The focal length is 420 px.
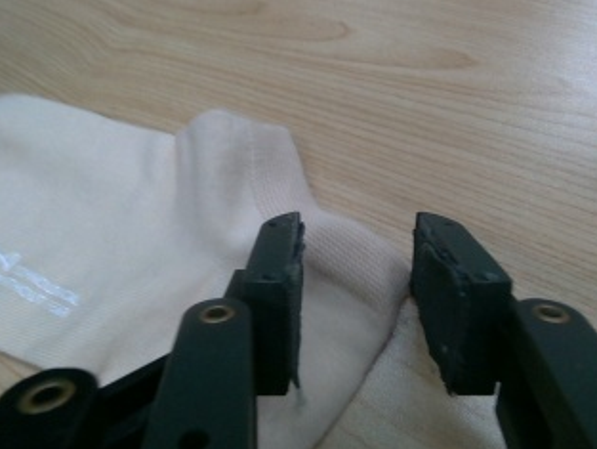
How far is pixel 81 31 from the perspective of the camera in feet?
0.625

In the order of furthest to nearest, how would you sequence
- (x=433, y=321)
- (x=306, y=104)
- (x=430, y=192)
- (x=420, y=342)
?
(x=306, y=104) → (x=430, y=192) → (x=420, y=342) → (x=433, y=321)

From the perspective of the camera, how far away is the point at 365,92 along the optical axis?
0.481ft

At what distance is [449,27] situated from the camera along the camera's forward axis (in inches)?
6.14

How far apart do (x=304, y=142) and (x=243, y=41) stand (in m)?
0.061

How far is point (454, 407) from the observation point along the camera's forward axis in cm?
9.6

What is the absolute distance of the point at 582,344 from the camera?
2.31 inches

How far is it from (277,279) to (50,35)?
188 millimetres

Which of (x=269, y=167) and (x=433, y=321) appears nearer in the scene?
(x=433, y=321)

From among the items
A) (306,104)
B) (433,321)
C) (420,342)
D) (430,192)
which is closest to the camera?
(433,321)

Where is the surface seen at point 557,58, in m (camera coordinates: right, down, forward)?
(0.092, -0.059, 0.140)

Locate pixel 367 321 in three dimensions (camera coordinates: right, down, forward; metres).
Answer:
(0.016, 0.023, 0.096)

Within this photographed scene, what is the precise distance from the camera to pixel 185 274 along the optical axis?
10.3 centimetres

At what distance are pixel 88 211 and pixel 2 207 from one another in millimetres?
31

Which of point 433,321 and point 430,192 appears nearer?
point 433,321

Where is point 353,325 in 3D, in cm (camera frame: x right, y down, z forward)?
(1.3, 2.4, 9.6)

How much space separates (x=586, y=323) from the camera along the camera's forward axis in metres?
0.063

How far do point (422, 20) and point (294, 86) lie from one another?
0.193ft

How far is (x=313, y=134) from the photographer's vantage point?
5.57 inches

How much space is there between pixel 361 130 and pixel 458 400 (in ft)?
0.285

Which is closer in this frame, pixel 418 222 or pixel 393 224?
pixel 418 222

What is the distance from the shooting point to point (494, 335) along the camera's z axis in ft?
0.232

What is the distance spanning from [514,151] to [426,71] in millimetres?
44
